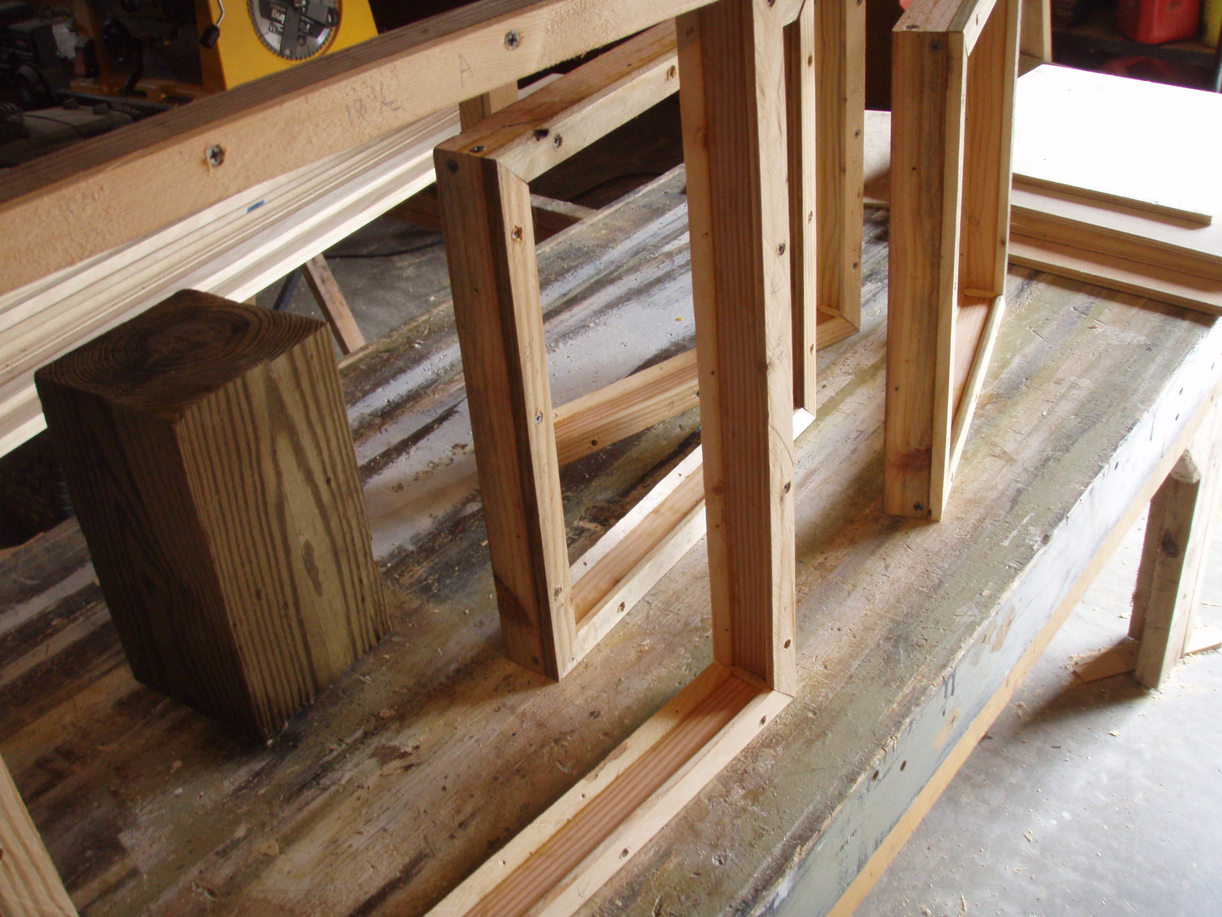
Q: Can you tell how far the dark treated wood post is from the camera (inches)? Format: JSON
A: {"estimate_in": 35.0}
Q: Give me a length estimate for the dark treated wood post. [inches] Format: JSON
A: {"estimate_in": 10.6}
